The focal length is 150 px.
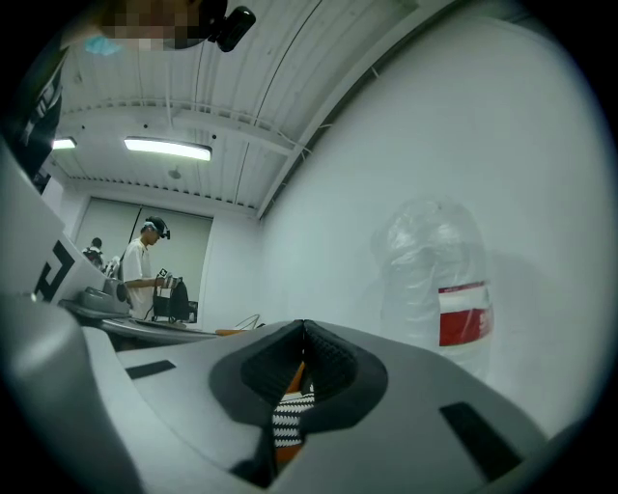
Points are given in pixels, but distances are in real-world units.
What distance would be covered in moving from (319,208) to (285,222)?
69.2 centimetres

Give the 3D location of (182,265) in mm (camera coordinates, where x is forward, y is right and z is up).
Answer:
(2176, -2314, -329)

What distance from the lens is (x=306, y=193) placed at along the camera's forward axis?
1.377m

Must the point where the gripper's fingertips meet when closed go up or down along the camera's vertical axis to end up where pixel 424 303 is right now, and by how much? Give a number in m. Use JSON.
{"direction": "down", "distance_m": 0.045}

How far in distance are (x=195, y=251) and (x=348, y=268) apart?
9.210ft

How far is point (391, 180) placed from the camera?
596 millimetres

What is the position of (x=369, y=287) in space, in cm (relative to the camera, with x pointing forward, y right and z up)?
(62.7, 27.6, -17.9)

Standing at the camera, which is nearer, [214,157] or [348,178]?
[348,178]

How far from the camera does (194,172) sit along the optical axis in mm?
1800

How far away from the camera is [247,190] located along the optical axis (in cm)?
232.6

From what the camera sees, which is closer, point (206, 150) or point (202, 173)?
point (206, 150)

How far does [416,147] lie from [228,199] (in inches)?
115.93

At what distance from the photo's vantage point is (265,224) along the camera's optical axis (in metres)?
2.516

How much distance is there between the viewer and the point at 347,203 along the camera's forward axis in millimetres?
856

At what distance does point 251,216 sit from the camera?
2821 mm

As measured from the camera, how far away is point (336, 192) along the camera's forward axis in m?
0.968

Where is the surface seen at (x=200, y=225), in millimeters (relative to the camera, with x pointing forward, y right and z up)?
(2477, -2126, 444)

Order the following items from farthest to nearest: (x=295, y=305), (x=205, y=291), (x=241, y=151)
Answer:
(x=205, y=291) > (x=241, y=151) > (x=295, y=305)

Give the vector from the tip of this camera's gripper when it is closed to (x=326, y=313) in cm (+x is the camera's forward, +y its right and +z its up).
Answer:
(73.2, 11.7, -34.3)

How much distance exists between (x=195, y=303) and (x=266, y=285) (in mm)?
1544

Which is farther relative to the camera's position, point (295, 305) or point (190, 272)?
point (190, 272)

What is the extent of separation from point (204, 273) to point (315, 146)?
8.394 ft

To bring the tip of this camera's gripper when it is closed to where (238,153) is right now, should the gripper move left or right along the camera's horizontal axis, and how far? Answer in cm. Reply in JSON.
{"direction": "left", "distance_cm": 91.3}

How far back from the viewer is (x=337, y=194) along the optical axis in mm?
952

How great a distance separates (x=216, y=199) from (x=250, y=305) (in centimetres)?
211.8

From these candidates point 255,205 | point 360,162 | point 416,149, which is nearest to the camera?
point 416,149

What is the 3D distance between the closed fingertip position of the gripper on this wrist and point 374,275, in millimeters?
597
